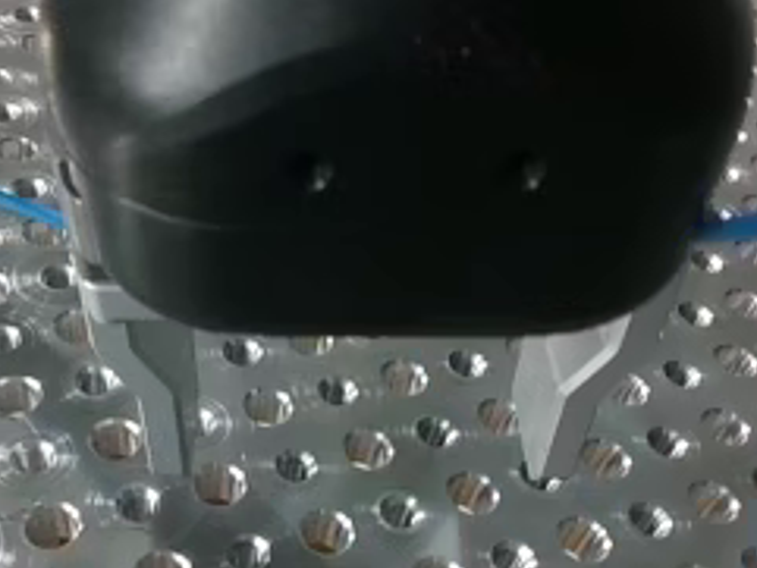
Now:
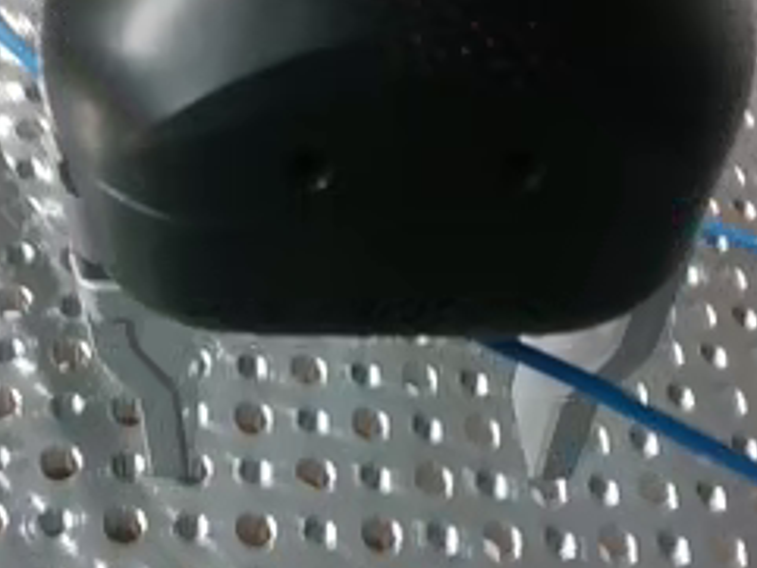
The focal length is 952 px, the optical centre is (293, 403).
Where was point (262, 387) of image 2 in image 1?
[363, 415]
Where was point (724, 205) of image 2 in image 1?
hidden
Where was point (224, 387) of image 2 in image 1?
[320, 427]
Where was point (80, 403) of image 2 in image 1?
[155, 498]
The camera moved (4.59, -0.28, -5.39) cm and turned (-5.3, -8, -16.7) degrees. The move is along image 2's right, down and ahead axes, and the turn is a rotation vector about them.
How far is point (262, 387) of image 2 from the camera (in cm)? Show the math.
In image 1: (363, 415)
Lens distortion: small
Corrected for the turn = (363, 415) rotated by (5.3, 8, 16.7) degrees = (504, 367)
Shift in x = 504 − 262 = 242 px
Pixels from centre = 504 − 293 = 211 px
Depth = (focal length × move right − pixels from centre × move ahead) / shift = (952 × 4.59 − 211 × (-5.39)) / 242 = (4369.68 − (-1137.29)) / 242 = 5506.97 / 242 = 22.8 cm
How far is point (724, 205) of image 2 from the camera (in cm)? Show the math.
In image 1: hidden, so can't triangulate
Depth by eye ≈ 29.4 cm
